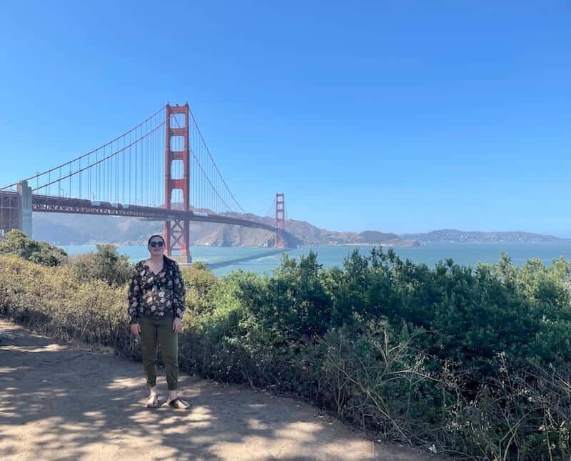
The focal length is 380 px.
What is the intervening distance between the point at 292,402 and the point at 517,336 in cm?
193

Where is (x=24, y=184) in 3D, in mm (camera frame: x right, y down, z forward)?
(-15485, -2711, 22625)

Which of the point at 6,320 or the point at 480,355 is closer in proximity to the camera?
the point at 480,355

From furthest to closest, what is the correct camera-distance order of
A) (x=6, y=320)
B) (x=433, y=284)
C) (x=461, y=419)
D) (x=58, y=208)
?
(x=58, y=208) → (x=6, y=320) → (x=433, y=284) → (x=461, y=419)

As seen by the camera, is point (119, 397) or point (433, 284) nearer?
point (119, 397)

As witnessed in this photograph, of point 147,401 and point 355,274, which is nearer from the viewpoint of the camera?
point 147,401

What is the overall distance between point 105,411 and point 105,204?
86.9 ft

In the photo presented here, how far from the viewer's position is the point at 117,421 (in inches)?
107

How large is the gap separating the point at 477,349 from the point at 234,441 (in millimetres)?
2099

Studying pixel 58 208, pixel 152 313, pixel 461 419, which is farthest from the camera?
pixel 58 208

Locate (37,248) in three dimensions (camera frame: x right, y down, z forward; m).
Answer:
(-9.74, 0.70, 14.96)

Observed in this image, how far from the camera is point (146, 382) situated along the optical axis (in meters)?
3.29

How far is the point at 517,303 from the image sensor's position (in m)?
3.37

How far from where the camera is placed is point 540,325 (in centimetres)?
317

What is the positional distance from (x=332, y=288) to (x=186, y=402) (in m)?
1.77

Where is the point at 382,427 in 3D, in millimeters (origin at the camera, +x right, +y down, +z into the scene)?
(682, 1379, 2668)

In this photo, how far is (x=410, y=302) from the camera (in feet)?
11.8

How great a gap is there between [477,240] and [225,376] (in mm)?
79965

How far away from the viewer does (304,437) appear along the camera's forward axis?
256cm

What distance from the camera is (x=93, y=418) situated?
2.74 m

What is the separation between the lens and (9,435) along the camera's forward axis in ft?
8.02

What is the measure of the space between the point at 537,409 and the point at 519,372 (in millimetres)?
310

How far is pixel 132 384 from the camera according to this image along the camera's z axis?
3512 millimetres
